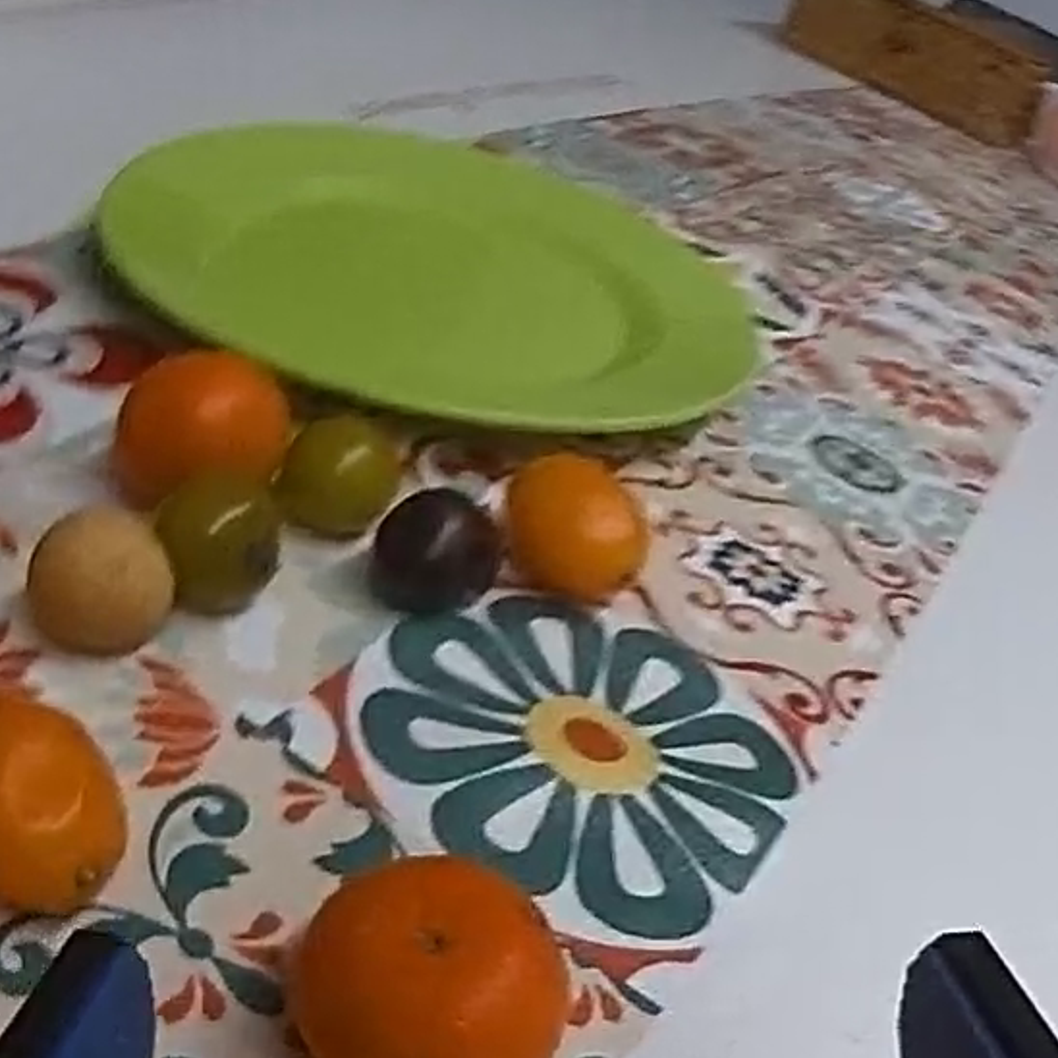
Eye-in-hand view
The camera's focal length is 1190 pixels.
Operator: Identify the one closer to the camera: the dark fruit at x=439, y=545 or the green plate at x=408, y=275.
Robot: dark fruit
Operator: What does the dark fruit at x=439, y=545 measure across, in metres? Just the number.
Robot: 0.029
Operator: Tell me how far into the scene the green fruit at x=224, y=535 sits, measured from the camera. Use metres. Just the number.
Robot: 0.231
